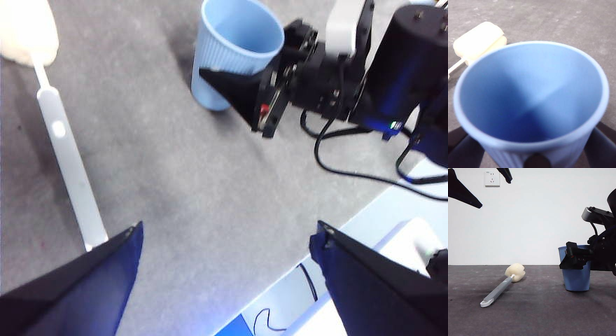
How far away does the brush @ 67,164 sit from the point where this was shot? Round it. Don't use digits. Twelve inches.
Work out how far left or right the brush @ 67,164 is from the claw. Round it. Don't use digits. Six inches to the left.
